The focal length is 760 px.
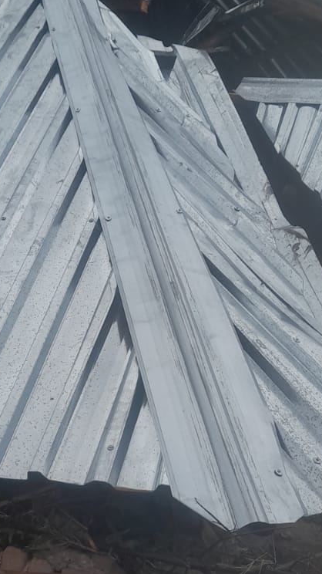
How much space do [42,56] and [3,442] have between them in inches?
126

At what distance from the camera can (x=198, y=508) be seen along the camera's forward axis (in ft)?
9.16

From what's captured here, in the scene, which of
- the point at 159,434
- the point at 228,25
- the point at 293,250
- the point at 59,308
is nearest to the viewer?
the point at 159,434

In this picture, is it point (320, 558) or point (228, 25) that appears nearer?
point (320, 558)

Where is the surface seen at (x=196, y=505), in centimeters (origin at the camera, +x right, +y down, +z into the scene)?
(14, 82, 280)

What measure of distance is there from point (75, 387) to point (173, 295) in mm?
748

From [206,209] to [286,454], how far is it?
1.80 m

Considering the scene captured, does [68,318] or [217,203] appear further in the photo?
[217,203]

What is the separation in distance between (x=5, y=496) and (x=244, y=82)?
406 centimetres

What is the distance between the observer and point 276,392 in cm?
353

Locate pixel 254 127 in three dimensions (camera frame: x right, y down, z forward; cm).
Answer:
(67, -114, 583)

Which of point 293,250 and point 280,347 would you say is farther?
point 293,250

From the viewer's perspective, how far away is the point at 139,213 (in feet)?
13.6

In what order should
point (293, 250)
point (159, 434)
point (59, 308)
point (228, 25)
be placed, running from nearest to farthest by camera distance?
point (159, 434)
point (59, 308)
point (293, 250)
point (228, 25)

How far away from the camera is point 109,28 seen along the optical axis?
19.0ft

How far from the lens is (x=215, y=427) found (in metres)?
3.18

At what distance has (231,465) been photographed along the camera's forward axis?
307cm

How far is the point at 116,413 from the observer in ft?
10.3

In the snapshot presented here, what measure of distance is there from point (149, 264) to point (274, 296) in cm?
74

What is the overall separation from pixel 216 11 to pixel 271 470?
5479mm

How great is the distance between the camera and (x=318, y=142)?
5492 mm

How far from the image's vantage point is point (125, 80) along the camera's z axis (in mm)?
5267

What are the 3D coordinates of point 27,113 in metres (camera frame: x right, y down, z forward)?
(-0.85, -1.08, 4.91)
